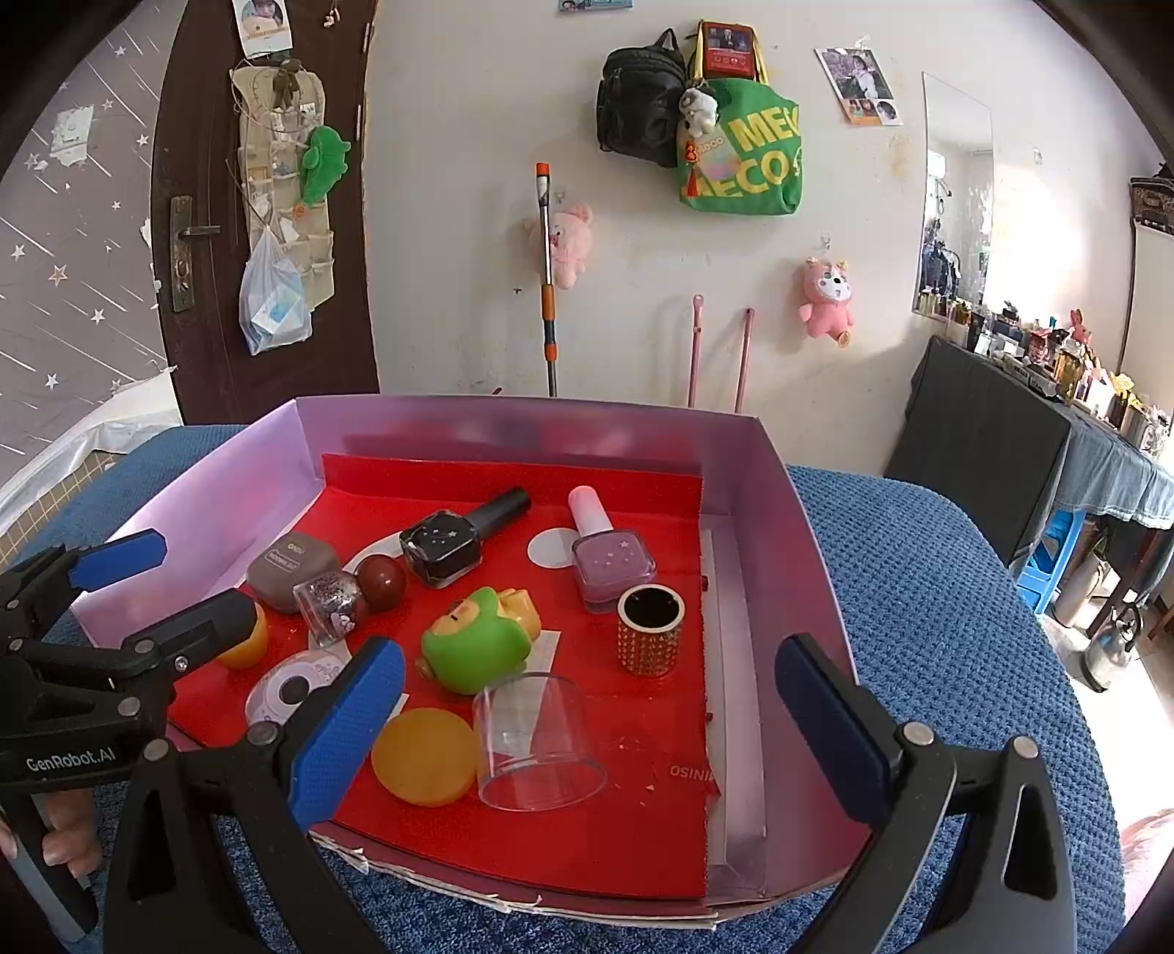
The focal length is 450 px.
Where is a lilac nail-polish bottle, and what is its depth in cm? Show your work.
Pixel: (613, 561)
Endpoints: (572, 556), (638, 534)
Size in pixels = √((638 - 572)² + (556 - 534)²) = 70 px
Actual size ≈ 3.3 cm
Depth = focal length × actual size / size in pixels = 450 × 3.3 / 70 = 21.2 cm
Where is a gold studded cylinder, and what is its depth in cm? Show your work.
Pixel: (650, 607)
Endpoints: (618, 629), (681, 630)
Size in pixels = √((681 - 618)² + (630 - 629)²) = 63 px
Actual size ≈ 2.3 cm
Depth = focal length × actual size / size in pixels = 450 × 2.3 / 63 = 16.4 cm
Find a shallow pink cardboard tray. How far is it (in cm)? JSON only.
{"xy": [780, 833], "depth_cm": 10.5}
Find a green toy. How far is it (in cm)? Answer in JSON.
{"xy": [320, 170], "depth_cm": 74.1}
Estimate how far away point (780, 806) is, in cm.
11.3
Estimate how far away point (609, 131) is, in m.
0.840
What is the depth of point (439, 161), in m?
0.994
